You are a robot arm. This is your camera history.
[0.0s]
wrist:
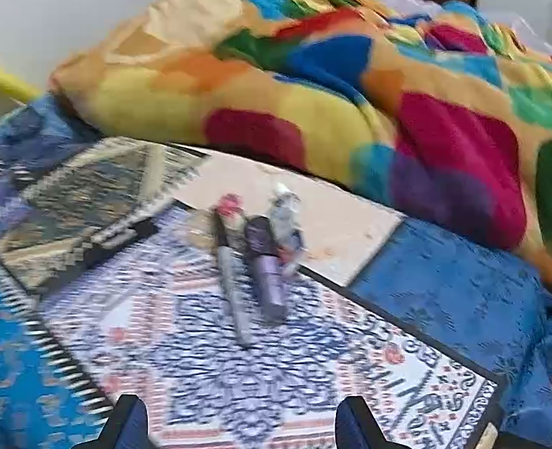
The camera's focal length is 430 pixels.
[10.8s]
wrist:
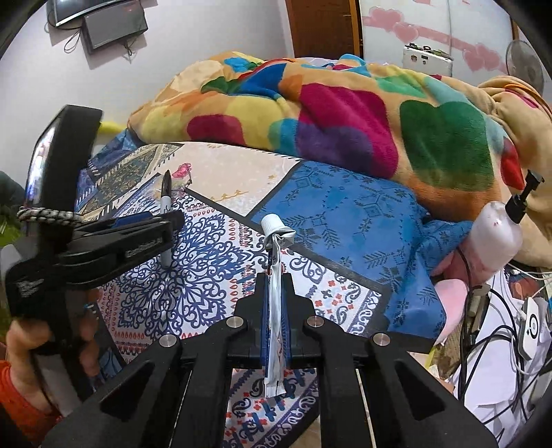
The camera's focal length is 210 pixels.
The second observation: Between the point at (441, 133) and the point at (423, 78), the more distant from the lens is the point at (423, 78).
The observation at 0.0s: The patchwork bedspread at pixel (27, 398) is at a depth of 25.8 centimeters.
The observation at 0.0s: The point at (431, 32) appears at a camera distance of 78.2 centimeters.
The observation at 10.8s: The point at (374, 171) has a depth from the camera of 22.8 centimeters.
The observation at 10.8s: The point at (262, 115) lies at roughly 31.5 centimeters from the camera.
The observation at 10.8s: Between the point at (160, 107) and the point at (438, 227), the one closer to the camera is the point at (438, 227).
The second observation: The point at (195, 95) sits 42.5 centimeters from the camera.
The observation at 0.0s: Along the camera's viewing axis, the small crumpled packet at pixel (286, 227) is 35.1 centimeters out.
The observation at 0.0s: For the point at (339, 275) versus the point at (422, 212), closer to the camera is the point at (339, 275).
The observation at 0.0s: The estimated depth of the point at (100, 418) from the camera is 24.5 centimeters.
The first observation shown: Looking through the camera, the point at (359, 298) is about 30.8 centimeters away.
